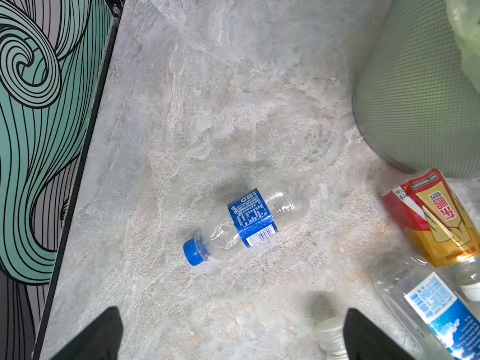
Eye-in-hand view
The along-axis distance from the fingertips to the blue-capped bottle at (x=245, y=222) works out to 16.4 centimeters.
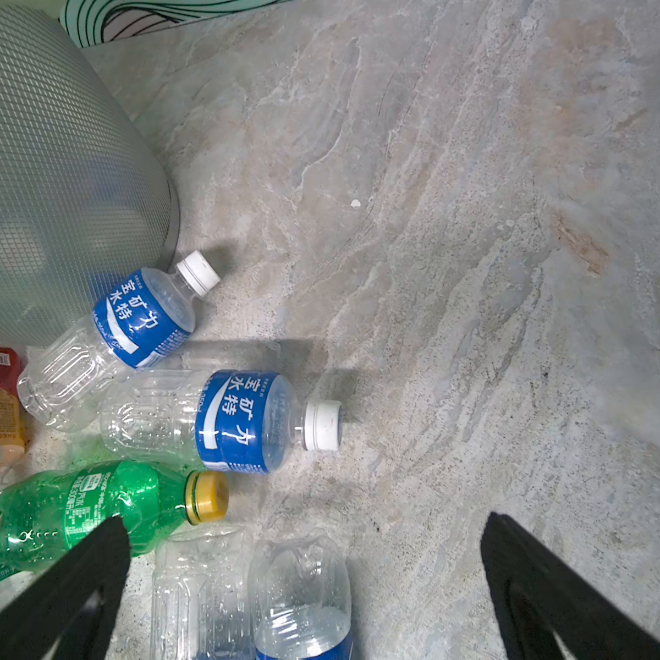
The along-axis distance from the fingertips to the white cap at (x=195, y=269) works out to 21.8 centimeters.
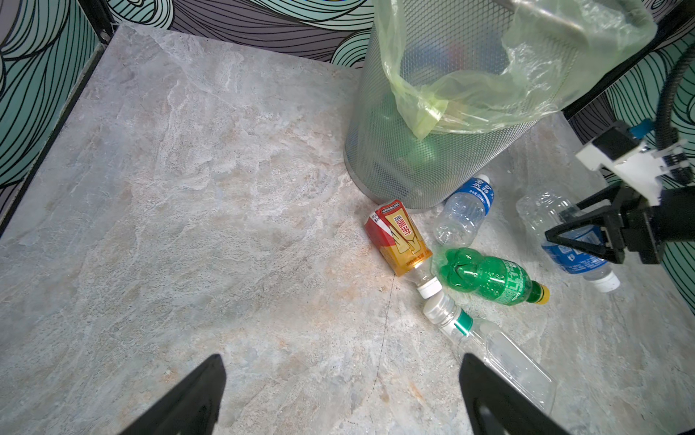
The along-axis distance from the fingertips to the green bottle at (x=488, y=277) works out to 20.9 centimeters.
